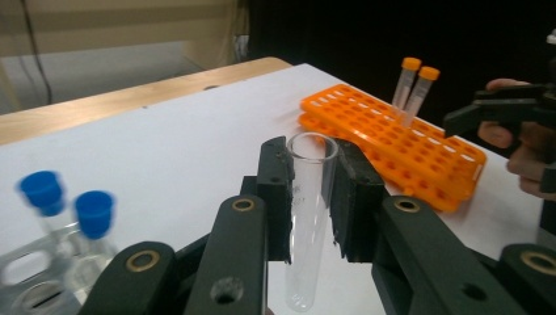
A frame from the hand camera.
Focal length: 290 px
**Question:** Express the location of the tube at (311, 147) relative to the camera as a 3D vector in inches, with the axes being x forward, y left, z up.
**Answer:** [3.9, -0.5, 0.1]

